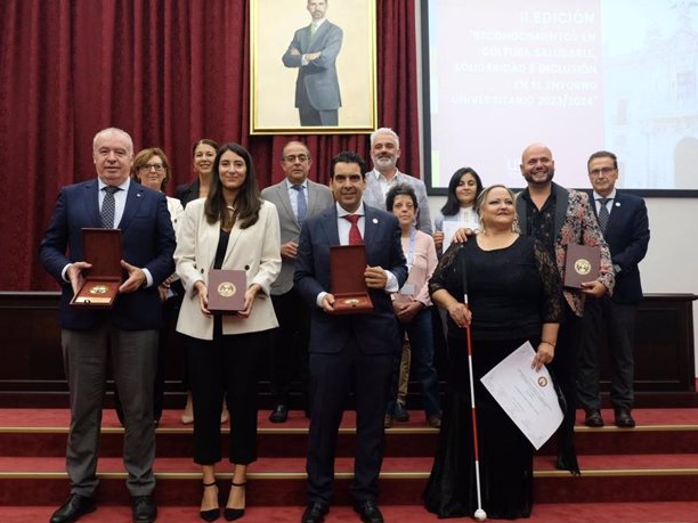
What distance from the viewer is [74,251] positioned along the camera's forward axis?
2861mm

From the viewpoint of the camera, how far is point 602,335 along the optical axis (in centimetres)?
438

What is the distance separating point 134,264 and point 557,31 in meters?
4.57

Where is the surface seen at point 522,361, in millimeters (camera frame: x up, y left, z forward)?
(-437, -758, 2912)

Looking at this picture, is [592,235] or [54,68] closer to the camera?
[592,235]

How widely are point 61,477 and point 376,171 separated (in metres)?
2.37

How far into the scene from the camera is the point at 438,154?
5871mm

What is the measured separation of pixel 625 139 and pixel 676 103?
57 cm

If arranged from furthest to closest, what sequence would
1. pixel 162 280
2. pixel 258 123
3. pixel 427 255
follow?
pixel 258 123 > pixel 427 255 > pixel 162 280

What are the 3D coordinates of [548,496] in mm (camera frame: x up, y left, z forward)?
(-1121, -950, 3189)

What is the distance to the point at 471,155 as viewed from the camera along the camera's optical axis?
5879mm

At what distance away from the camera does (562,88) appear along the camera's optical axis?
5.89 metres

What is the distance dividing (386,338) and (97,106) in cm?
408

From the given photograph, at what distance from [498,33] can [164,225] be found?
4.08 meters

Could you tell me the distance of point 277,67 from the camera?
18.9 ft

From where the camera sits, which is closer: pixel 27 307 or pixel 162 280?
pixel 162 280

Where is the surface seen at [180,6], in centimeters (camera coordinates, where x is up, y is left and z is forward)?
(221, 145, 577)

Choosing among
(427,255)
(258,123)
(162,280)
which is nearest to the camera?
(162,280)

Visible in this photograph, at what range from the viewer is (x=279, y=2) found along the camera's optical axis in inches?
227

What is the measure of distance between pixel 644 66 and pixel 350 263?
449 centimetres

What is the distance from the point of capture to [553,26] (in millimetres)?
5898

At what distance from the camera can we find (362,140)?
18.8 feet

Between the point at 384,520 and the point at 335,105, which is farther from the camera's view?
the point at 335,105
